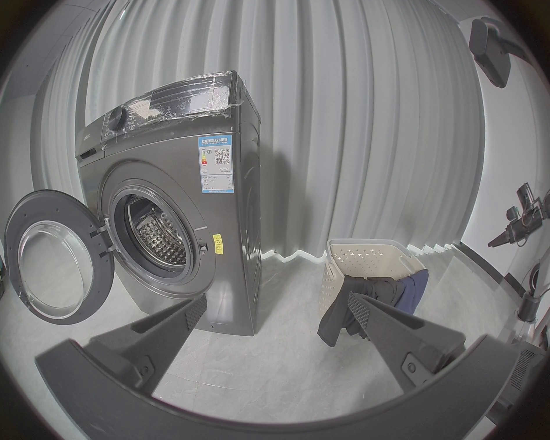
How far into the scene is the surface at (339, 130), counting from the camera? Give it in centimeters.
From the viewpoint of this photo, the surface at (339, 130) is 69.5 centimeters away.
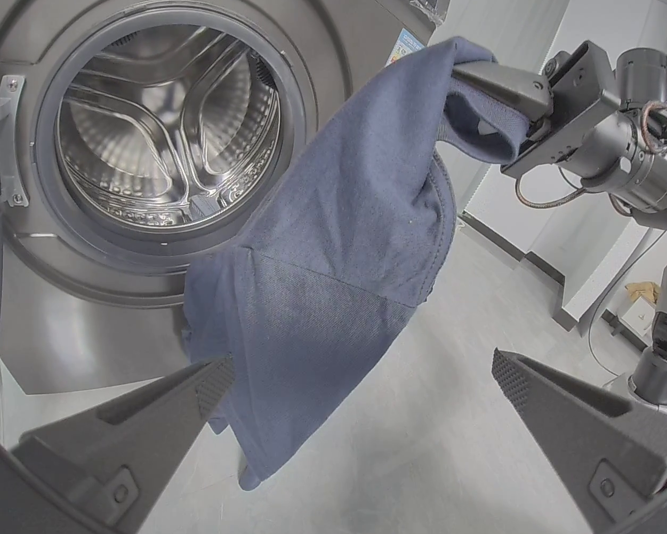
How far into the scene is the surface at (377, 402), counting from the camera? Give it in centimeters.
From the viewpoint of this photo, the surface at (377, 402) is 68.3 centimeters away.
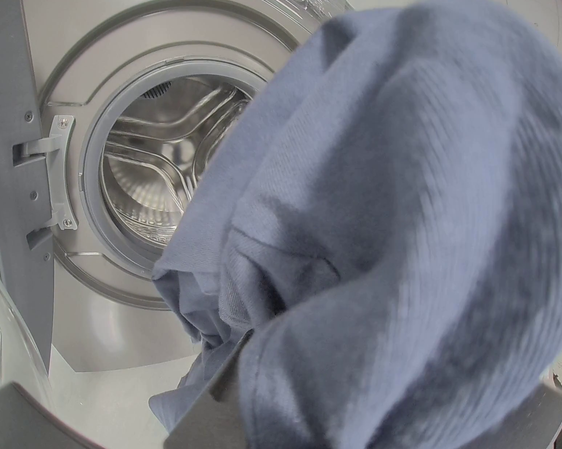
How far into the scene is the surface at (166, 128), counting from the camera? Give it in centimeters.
From the viewpoint of this photo, the surface at (166, 128) is 38.9 centimeters away.
